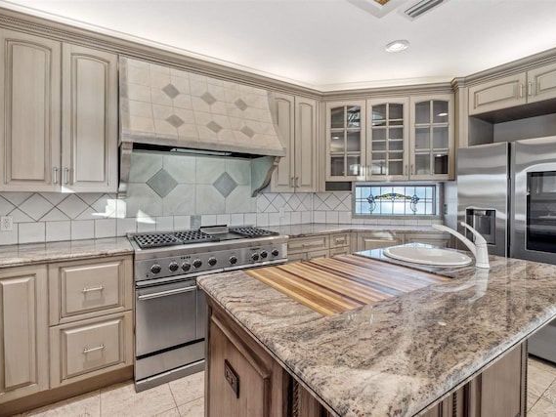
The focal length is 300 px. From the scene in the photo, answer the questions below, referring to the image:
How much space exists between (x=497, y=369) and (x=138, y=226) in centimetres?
263

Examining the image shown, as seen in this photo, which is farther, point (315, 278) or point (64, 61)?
point (64, 61)

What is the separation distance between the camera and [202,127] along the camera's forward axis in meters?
2.45

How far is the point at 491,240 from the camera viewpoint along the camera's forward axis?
8.44 ft

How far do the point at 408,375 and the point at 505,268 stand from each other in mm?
1165

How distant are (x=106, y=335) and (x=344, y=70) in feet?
10.4

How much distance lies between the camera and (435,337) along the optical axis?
2.51ft

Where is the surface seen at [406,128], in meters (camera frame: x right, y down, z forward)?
(1.42, -0.88, 3.31)

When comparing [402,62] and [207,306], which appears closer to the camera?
[207,306]

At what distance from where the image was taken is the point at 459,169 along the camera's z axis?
2817 mm

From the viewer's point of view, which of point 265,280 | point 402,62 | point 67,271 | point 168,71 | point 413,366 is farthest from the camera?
point 402,62

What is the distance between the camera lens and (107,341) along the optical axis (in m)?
2.04

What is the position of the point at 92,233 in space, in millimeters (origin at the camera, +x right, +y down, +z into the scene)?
(-1505, 206, 2521)

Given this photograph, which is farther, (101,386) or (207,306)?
(101,386)

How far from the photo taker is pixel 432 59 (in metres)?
2.86

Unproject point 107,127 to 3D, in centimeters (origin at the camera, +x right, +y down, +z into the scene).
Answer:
(-126, -60, 229)

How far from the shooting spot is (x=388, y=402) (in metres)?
0.52

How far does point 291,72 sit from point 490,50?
1849mm

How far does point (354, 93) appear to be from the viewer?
343cm

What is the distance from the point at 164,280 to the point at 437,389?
190cm

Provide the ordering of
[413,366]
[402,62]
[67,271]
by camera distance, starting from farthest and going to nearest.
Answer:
[402,62]
[67,271]
[413,366]

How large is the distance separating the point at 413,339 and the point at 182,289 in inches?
70.4

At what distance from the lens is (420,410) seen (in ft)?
1.79
